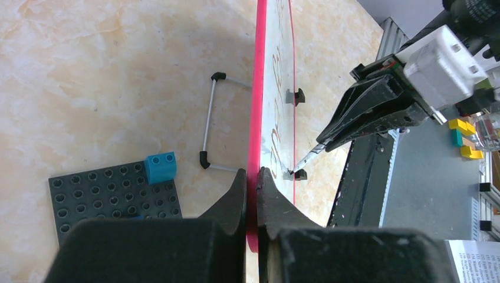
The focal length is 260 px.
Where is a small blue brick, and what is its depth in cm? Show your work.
Pixel: (160, 164)
Edge pixels: (145, 171), (175, 165)
Size in pixels = √((175 - 145)² + (171 - 165)²) = 31 px
True size ≈ 3.5 cm
Depth = focal length × true size / size in pixels = 260 × 3.5 / 31 = 29.4 cm
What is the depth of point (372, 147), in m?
0.563
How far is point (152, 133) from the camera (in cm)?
34.0
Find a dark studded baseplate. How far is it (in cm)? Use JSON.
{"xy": [107, 193], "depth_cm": 28.9}
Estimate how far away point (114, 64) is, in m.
0.338
